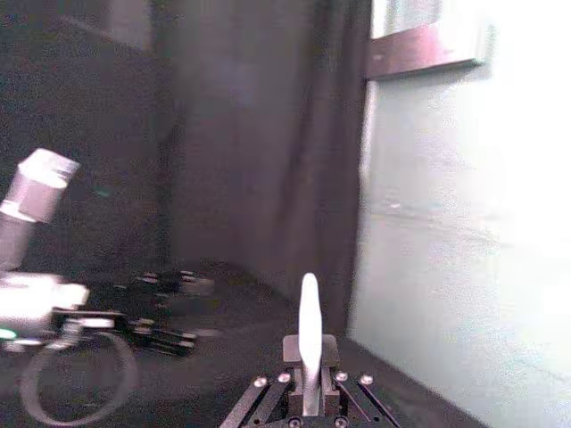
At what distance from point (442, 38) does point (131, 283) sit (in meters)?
0.680

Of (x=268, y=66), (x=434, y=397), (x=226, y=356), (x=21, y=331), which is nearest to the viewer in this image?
(x=21, y=331)

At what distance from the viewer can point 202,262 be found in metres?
0.844

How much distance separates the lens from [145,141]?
71.9 centimetres

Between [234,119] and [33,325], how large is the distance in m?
0.576

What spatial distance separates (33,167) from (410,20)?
0.773 metres

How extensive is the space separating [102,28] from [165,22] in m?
0.115

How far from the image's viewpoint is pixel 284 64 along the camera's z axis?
2.584ft

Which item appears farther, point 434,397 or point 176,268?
point 176,268

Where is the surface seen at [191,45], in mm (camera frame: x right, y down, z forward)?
(-190, -343, 709)

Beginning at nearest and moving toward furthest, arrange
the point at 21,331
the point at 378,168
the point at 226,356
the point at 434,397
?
the point at 21,331 < the point at 434,397 < the point at 226,356 < the point at 378,168

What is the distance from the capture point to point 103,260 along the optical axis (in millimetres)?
751

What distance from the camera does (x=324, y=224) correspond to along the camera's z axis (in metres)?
0.883

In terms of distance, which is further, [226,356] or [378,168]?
[378,168]

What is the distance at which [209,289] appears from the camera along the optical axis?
1.348ft

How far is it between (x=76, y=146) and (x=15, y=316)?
456 mm

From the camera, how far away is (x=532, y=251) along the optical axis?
593mm

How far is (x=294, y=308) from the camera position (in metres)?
0.639

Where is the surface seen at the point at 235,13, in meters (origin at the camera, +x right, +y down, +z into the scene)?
(-0.104, -0.418, 0.725)

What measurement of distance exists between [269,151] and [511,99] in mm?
486

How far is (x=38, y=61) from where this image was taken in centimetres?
61.4

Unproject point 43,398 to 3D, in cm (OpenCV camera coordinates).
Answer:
(-26.1, 19.8, 37.5)

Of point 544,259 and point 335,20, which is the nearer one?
point 544,259
